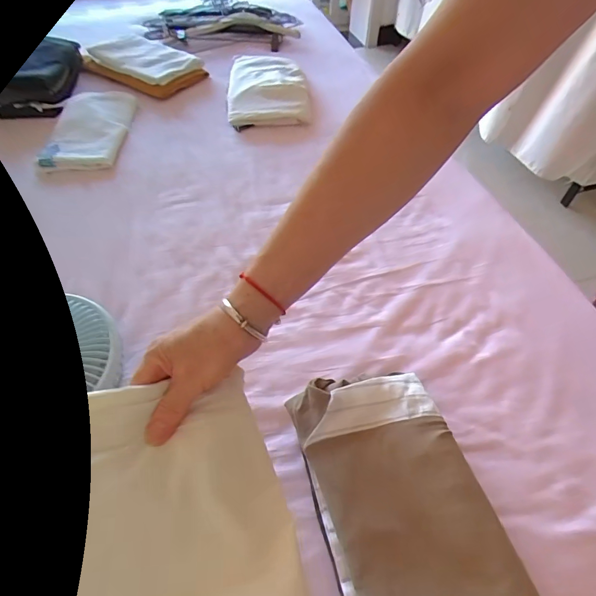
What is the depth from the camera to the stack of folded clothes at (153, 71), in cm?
94.4
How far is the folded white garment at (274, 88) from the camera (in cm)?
90.0
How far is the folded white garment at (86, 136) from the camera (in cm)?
79.3
